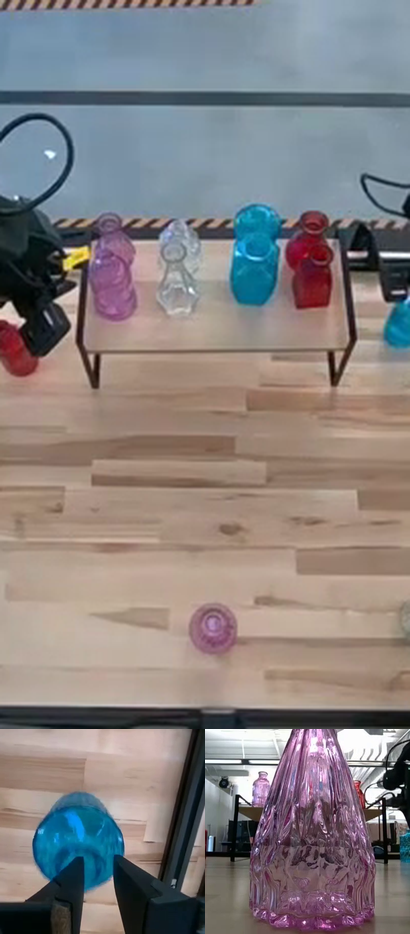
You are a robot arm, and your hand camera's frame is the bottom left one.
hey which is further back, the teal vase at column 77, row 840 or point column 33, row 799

Point column 33, row 799 is deeper.

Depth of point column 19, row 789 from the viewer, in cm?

Around 18.7 cm.

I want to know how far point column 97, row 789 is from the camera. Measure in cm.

Looks like 19.7 cm.

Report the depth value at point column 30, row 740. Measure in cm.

Its depth is about 17.6 cm.

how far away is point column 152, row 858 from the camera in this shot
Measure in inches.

Estimated at 8.9 in.

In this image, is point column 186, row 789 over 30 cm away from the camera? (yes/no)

No.

